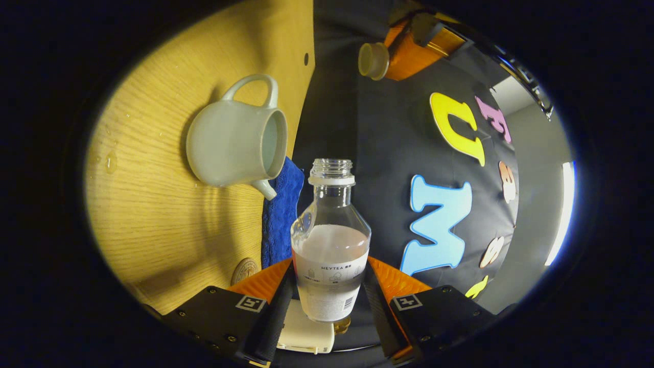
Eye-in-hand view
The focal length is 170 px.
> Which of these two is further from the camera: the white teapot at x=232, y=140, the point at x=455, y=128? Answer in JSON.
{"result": "point at x=455, y=128"}
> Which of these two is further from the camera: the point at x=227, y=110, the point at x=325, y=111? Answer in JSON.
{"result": "point at x=325, y=111"}
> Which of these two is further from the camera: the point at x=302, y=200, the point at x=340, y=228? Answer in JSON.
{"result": "point at x=302, y=200"}
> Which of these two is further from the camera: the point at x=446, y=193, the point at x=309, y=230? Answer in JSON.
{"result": "point at x=446, y=193"}
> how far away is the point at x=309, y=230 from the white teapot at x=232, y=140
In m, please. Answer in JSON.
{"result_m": 0.085}
